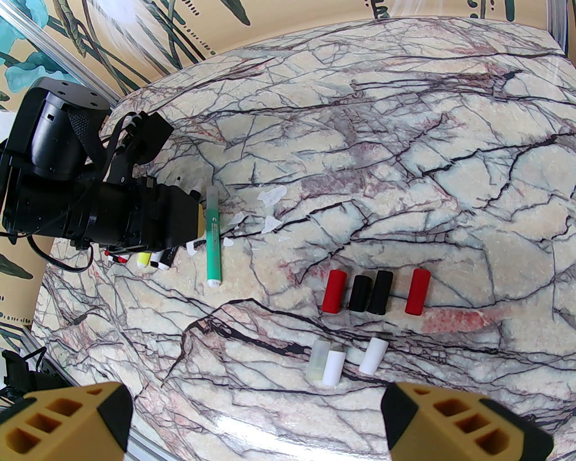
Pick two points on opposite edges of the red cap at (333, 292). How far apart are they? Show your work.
Real size ≈ 3.9 cm
Edge pixels: (329, 313), (339, 270)
Size in the image = √((339 − 329)² + (313 − 270)²) = 44 px
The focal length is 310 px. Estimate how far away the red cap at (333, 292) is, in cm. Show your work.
Depth = focal length × real size / size in the image = 310 × 3.9 / 44 = 27.5 cm
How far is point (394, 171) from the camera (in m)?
0.287
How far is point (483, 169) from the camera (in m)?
0.237
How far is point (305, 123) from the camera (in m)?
0.371
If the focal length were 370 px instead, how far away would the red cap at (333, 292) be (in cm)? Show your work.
Depth = focal length × real size / size in the image = 370 × 3.9 / 44 = 32.8 cm
